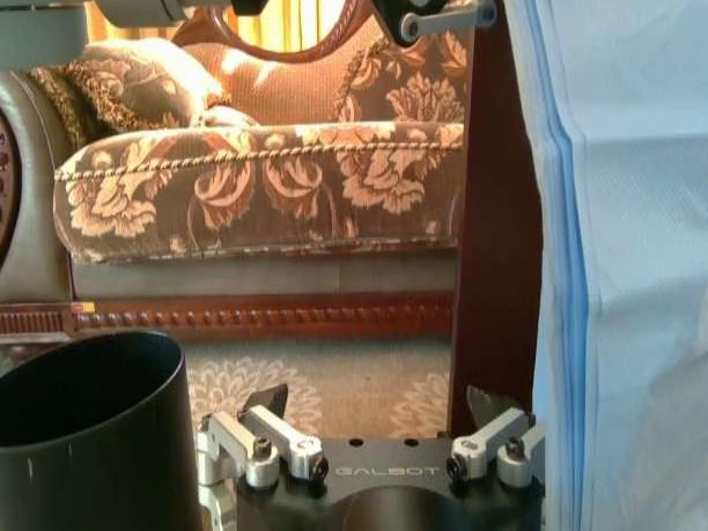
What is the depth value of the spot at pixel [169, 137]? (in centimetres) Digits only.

85.6

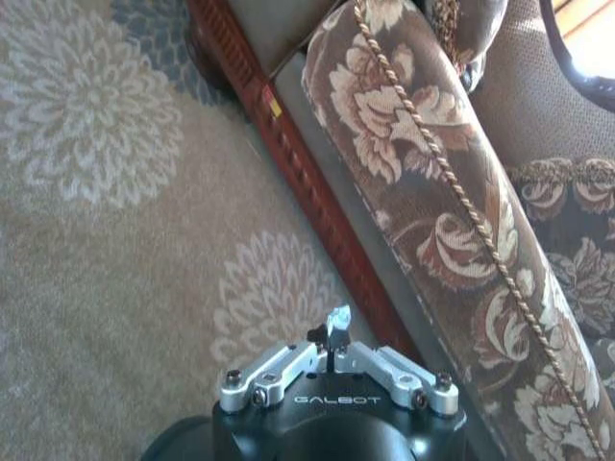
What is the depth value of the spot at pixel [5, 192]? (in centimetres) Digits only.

43.7

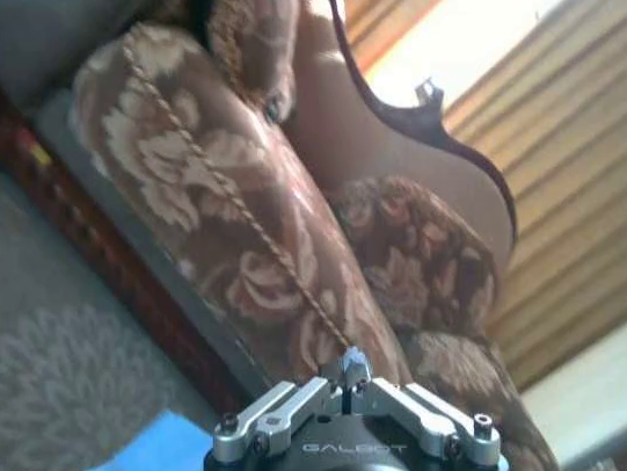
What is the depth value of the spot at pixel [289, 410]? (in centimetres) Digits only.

14.2

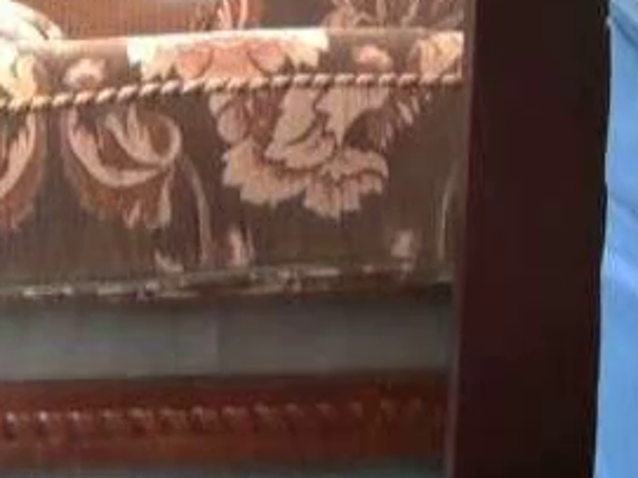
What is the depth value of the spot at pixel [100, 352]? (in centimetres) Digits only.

91.9

